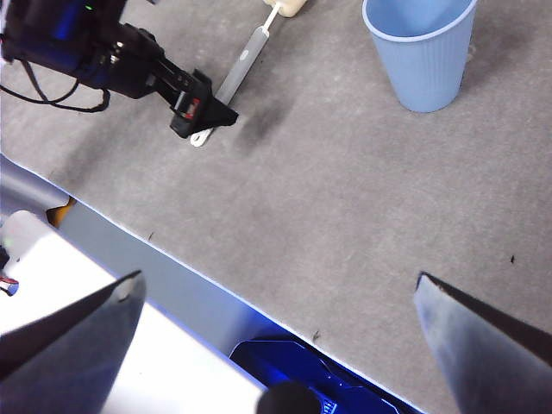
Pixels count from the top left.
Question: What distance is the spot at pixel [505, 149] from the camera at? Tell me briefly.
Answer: Roughly 32.4 centimeters.

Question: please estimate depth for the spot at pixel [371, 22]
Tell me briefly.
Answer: Depth: 29.8 centimeters.

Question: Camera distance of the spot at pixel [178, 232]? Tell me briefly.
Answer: Maybe 42.3 centimeters.

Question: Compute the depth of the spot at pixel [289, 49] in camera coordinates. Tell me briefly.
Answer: 46.5 centimeters from the camera.

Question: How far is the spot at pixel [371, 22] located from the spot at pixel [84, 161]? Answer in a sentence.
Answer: That's roughly 41.5 centimeters.

